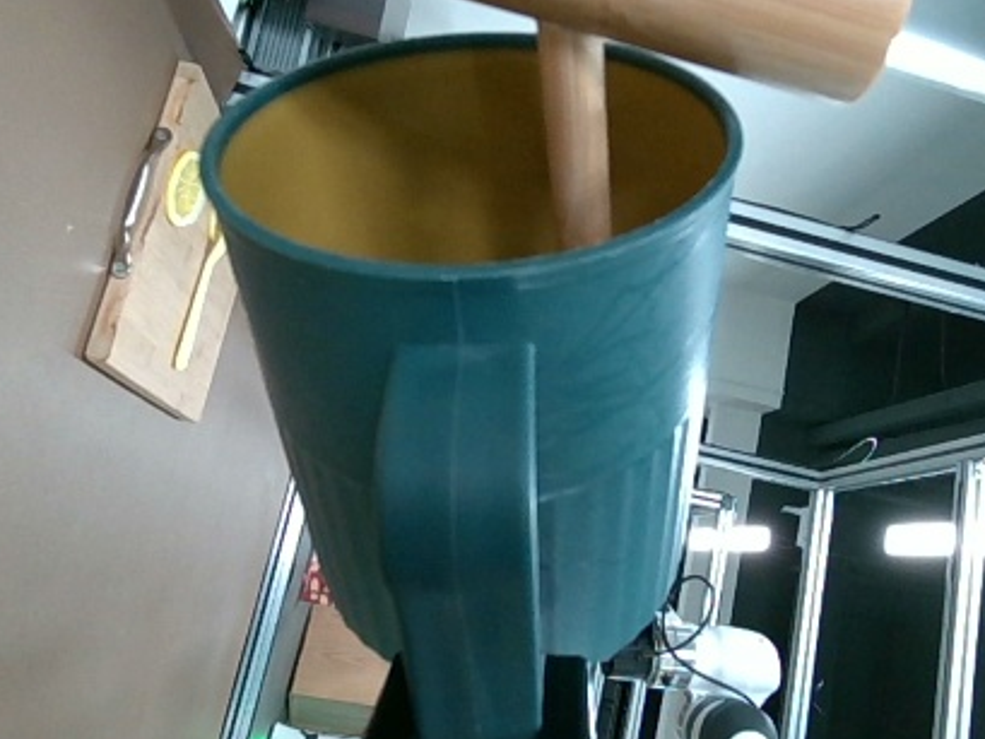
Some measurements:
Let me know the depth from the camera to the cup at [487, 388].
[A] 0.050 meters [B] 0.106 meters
B

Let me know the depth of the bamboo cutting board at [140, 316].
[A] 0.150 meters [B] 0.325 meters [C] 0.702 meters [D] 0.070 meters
C

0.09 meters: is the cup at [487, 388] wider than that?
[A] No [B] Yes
A

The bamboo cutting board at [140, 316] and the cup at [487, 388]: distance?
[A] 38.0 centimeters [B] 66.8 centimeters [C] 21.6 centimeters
B

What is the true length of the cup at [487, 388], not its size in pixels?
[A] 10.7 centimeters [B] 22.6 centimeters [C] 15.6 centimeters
A

